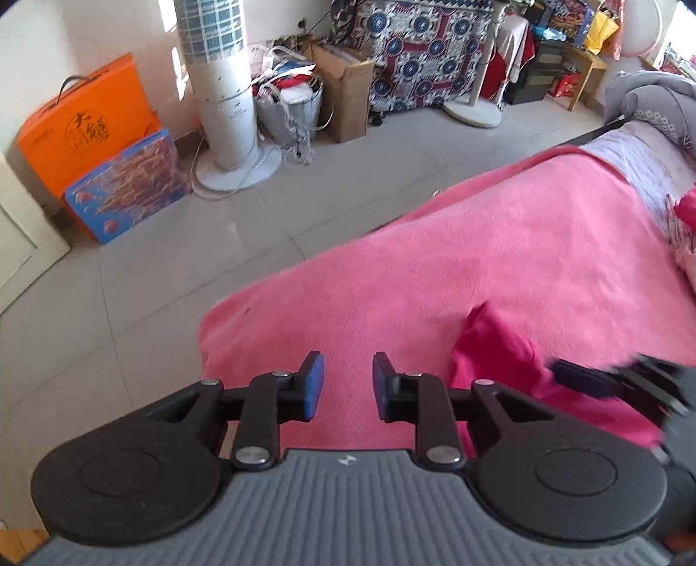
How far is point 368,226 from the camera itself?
0.932 m

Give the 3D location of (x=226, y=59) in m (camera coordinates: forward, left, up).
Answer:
(0.665, 0.328, 0.592)

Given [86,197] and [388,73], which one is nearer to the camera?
[86,197]

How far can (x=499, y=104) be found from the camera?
1288mm

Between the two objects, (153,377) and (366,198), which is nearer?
(153,377)

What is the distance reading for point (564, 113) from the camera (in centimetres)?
147.0

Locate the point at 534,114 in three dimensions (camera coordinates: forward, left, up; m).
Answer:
(1.384, -1.002, 0.914)

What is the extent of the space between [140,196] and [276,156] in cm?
47.2

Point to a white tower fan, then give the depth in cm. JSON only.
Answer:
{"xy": [226, 87], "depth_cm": 73.7}

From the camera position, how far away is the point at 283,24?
87.3 cm

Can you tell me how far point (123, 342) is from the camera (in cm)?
71.0

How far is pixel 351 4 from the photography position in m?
0.755

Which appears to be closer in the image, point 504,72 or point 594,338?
point 594,338

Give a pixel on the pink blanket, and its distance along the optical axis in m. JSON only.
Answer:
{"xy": [479, 261], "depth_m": 0.220}

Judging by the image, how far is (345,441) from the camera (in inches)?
6.16

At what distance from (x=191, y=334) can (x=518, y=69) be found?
1758 millimetres

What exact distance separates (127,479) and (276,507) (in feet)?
0.105

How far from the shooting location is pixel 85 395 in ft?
2.060

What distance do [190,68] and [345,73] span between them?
0.472 meters
